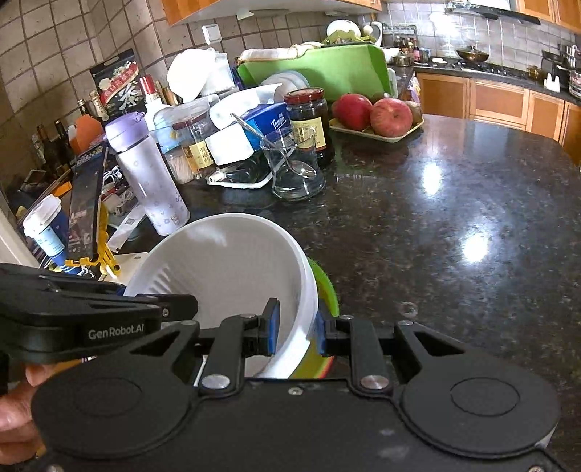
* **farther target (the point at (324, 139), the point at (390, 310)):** the point at (324, 139)
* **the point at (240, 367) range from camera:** 6cm
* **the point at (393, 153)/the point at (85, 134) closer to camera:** the point at (393, 153)
